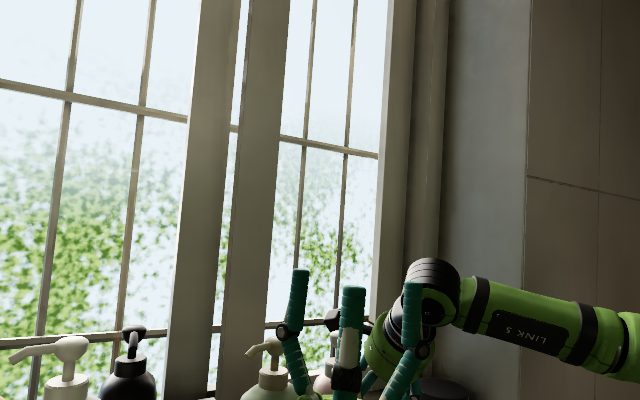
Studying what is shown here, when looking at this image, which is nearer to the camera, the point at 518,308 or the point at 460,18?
the point at 518,308

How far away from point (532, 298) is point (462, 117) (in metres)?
0.39

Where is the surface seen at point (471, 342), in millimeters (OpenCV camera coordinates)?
(257, 242, 650)

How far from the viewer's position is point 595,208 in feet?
2.29

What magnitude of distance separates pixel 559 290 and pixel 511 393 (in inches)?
7.28

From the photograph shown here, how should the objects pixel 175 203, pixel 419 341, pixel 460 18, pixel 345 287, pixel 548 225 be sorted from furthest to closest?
1. pixel 175 203
2. pixel 460 18
3. pixel 548 225
4. pixel 419 341
5. pixel 345 287

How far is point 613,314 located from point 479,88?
0.43 metres

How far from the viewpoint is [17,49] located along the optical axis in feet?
5.57

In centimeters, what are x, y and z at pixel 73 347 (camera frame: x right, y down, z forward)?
(-20.4, 12.2, 31.7)

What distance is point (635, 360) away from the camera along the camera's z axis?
369 mm

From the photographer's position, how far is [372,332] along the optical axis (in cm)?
51.1

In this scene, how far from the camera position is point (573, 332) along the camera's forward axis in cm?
39.3

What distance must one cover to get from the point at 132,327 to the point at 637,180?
94.9 cm

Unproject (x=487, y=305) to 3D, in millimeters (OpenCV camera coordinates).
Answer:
(182, 115, 416)

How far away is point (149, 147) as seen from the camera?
1957mm

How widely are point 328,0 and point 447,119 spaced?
2.14 meters

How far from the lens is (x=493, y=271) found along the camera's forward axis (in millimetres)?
627

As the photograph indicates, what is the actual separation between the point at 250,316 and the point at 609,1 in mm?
885

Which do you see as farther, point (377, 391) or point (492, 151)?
point (377, 391)

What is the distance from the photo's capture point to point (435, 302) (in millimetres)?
421

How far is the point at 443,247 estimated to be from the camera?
0.72 m

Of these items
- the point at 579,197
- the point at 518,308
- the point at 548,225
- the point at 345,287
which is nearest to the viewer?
the point at 345,287
